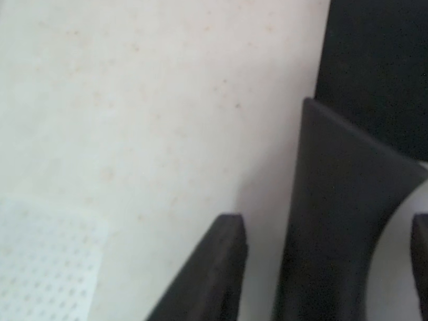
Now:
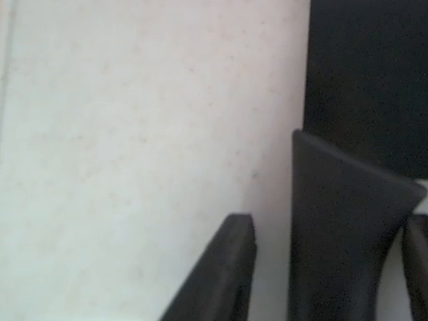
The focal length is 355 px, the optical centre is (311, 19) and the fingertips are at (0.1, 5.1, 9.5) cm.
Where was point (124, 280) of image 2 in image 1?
[95, 177]
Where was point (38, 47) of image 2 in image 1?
out of view
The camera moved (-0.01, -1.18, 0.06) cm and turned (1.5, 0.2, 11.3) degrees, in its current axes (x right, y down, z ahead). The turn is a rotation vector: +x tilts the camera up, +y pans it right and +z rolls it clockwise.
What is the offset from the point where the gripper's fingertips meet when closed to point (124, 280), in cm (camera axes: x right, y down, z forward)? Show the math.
Match in image 1: (95, 177)
Lens distortion: small, but non-square pixels can throw off triangulation
Depth ~ 9.5 cm
Right of the camera ~ -5.0 cm
Down from the camera ~ 6.5 cm
Offset = (right, down, depth) - fingertips = (-5.0, 6.5, 9.5) - (0.1, 5.1, 9.5) = (-5.1, 1.4, 0.0) cm
Would closing now pinch that exact spot? no
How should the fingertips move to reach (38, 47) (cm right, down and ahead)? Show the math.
Match in image 1: out of view, so can't triangulate
Depth ~ 10.5 cm
Right of the camera = (x - centre x) * depth / focal length = (38 - 311) * 10.5 / 355 = -8.1 cm
Down from the camera = (y - centre y) * depth / focal length = (47 - 19) * 10.5 / 355 = 0.8 cm
Offset = (right, down, depth) - fingertips = (-8.1, 0.8, 10.5) - (0.1, 5.1, 9.5) = (-8.2, -4.3, 1.0) cm
Would closing now pinch that exact spot? no
